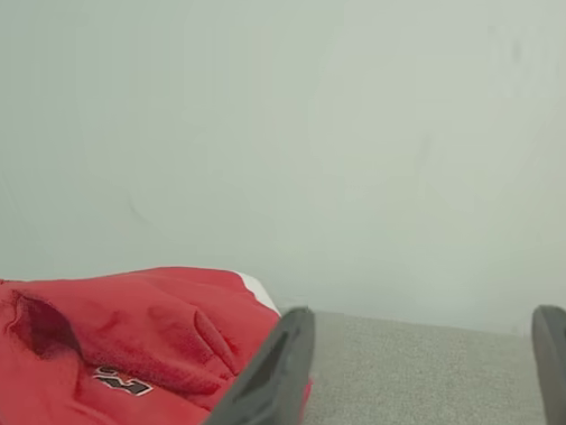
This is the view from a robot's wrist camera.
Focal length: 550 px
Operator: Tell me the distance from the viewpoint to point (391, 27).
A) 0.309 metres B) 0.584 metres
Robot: B
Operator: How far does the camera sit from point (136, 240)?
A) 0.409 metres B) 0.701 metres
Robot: B
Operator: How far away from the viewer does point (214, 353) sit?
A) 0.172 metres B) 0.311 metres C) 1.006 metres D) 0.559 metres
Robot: B
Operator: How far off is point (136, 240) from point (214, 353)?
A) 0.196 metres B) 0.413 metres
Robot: B
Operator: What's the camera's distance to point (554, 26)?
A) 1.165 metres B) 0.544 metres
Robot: B
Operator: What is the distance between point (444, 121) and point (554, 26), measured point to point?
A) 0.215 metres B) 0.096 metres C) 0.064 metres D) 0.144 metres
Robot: D
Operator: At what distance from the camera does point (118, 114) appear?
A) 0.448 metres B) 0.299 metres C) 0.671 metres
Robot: C
